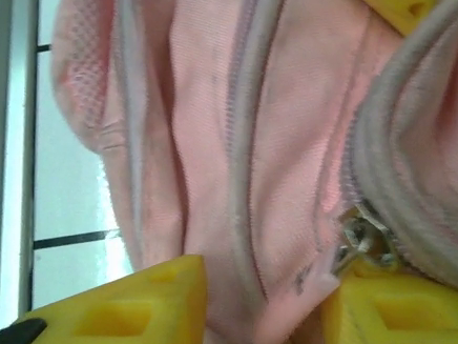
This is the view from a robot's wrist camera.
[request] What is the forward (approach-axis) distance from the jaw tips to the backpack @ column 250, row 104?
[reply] Approximately 2.9cm
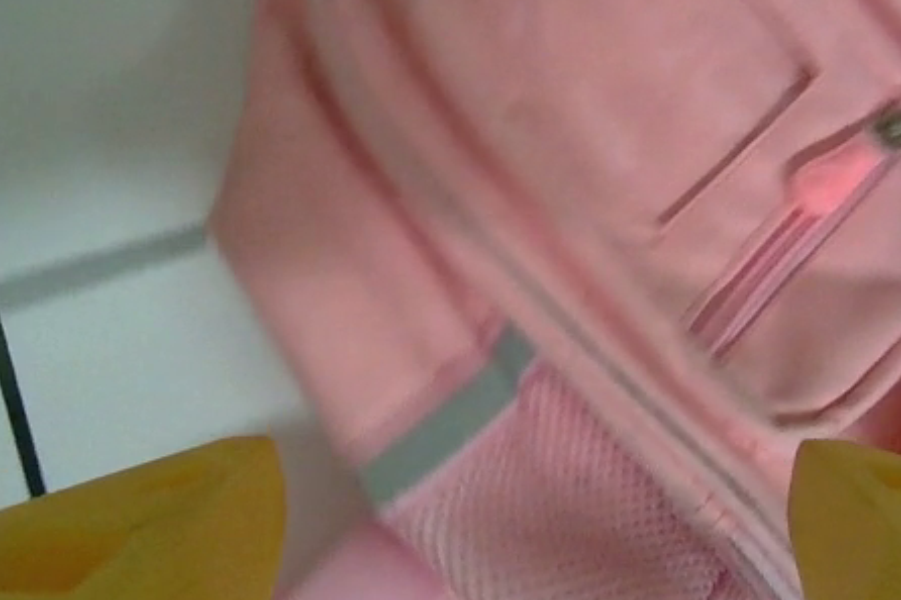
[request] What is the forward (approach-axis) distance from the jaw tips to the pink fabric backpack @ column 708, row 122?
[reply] Approximately 12.9cm
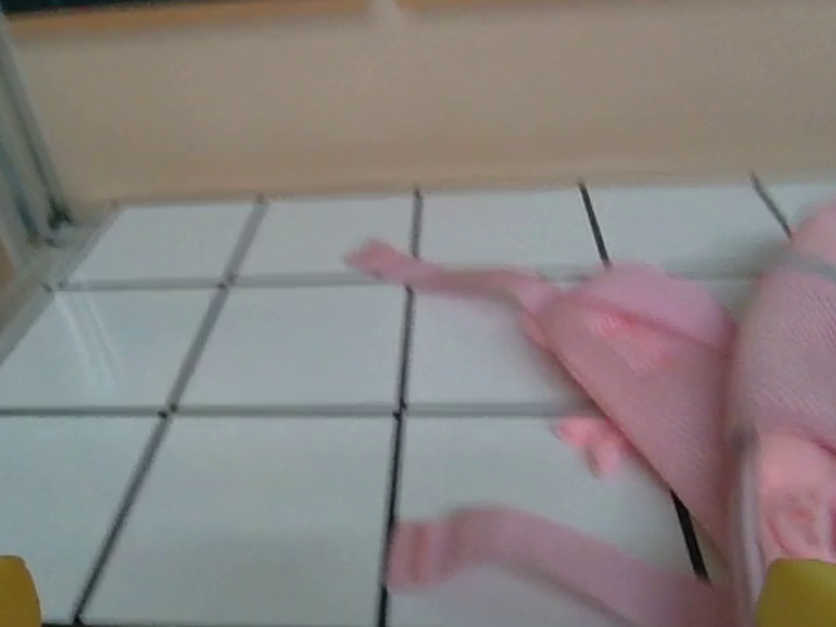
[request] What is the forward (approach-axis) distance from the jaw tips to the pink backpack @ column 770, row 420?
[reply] Approximately 11.7cm
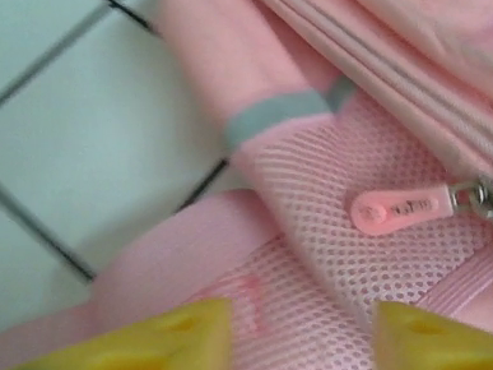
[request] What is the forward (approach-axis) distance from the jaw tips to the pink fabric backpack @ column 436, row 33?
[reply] Approximately 10.1cm
